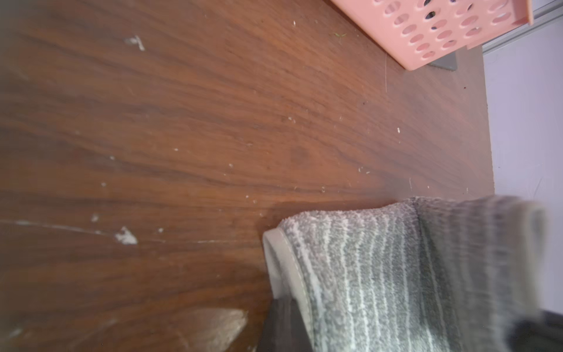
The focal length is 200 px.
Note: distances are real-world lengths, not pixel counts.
the spot at pixel column 336, row 275–the spot at pixel column 270, row 265 distance - 0.035 m
depth of the cloth @ column 381, row 274 - 0.120 m
sensor-to-spot at pixel column 203, row 321 distance - 0.081 m
